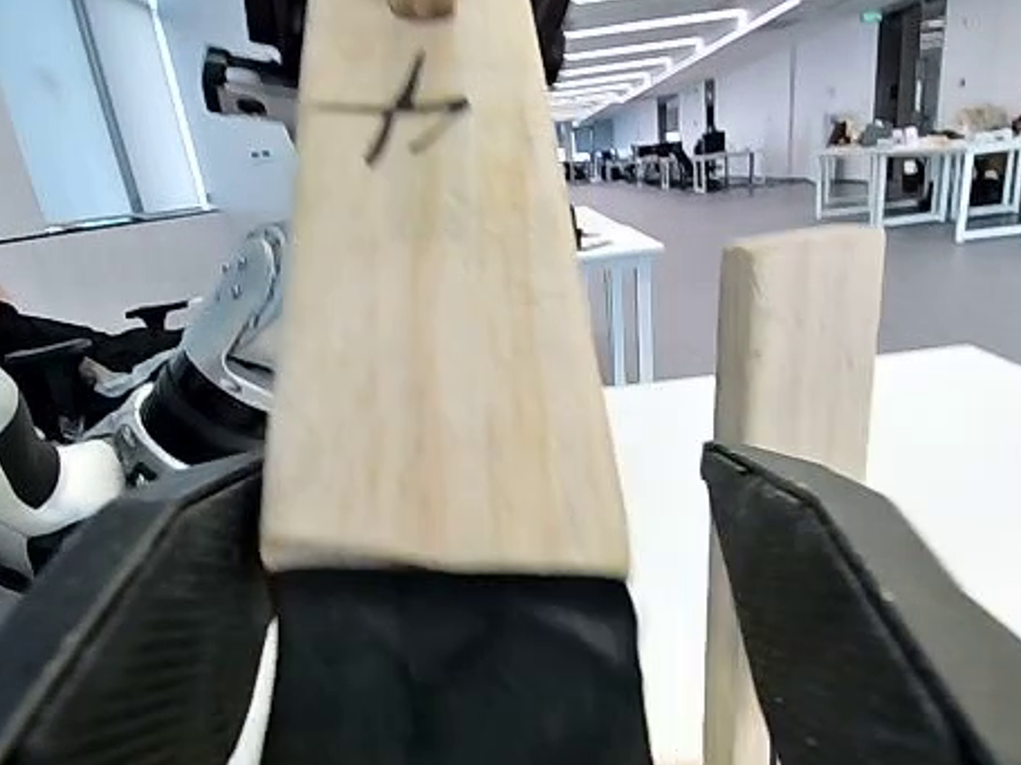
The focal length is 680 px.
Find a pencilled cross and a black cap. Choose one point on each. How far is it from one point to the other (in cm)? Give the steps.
Pencilled cross: pixel (411, 106), depth ≈ 10.7 cm
Black cap: pixel (438, 730), depth ≈ 7.7 cm
Gap in the image plane ≈ 8.5 cm
Depth gap = 10.7 - 7.7 = 3.0 cm
Total distance = sqrt(gap in the image plane^2 + depth gap^2) = sqrt(8.5^2 + 3.0^2) = 9.0 cm
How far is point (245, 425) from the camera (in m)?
0.293
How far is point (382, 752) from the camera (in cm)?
7.6
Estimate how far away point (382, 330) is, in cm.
9.3
